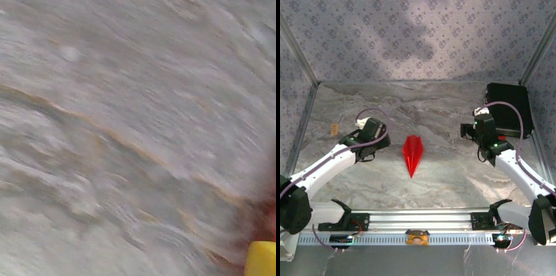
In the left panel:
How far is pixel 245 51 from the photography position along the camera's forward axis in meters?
0.259

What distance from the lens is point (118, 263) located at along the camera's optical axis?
21.1cm

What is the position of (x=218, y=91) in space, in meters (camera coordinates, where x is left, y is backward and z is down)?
(-0.054, -0.248, -0.032)

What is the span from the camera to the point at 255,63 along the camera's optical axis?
0.260m

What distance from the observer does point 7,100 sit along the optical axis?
20.8cm

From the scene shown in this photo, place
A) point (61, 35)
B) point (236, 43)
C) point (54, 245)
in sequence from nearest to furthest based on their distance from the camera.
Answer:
1. point (54, 245)
2. point (61, 35)
3. point (236, 43)

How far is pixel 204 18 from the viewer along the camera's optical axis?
10.03 inches

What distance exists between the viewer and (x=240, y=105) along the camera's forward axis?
0.251 meters

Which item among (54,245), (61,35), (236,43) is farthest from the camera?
(236,43)

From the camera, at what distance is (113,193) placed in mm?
217

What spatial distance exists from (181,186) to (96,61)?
0.322 feet

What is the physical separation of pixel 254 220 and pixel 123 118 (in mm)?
109

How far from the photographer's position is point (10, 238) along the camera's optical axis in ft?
0.645

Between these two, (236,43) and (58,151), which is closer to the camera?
(58,151)

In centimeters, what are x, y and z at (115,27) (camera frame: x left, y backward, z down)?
(1.5, -23.6, -7.5)

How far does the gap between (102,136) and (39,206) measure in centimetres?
5.8

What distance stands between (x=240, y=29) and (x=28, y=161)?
17.7 centimetres

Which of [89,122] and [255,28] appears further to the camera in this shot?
[255,28]

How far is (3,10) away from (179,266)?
0.650ft

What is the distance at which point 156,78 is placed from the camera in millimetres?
237

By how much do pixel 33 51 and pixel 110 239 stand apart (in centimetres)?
12.8

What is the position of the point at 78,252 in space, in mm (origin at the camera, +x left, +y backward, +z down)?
(36, -206, 68)
